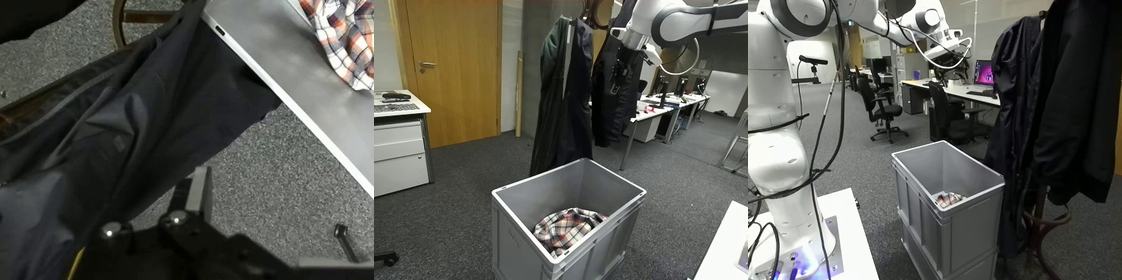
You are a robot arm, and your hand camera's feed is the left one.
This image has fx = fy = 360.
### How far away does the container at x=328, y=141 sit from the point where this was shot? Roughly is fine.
I'd estimate 25 in.

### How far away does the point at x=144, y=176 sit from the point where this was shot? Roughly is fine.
I'd estimate 16 in.

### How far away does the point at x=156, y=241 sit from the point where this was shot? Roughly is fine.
I'd estimate 5 in.

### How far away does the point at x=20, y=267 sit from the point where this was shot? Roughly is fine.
I'd estimate 11 in.

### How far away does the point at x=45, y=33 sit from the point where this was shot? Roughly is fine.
I'd estimate 72 in.

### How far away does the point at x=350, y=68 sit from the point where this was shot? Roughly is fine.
I'd estimate 32 in.

